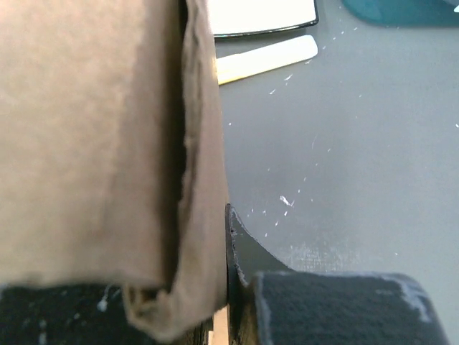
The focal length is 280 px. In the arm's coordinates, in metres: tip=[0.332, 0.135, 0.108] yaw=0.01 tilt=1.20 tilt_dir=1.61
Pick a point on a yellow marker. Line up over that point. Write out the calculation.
Yellow marker: at (238, 66)
Where the gripper would land: (232, 234)
Error right in the picture ≈ 0.007 m
Error up in the picture ≈ 0.153 m
Picture right, in the arm's axes = (cos(yaw), sin(yaw)) = (cos(0.01), sin(0.01)) = (1.000, 0.010)
Picture up, in the arm's axes = (-sin(yaw), cos(yaw)) = (-0.010, 1.000)
Move = error right · picture right + error up · picture up = 0.007 · (1.000, 0.010) + 0.153 · (-0.010, 1.000) = (0.005, 0.153) m
Goal = tip + move = (0.332, 0.135) + (0.005, 0.153) = (0.337, 0.288) m
Distance to move = √(0.005² + 0.153²) = 0.153 m
Lined up before the move (within 0.02 m)? 0.153 ≥ 0.02, so no
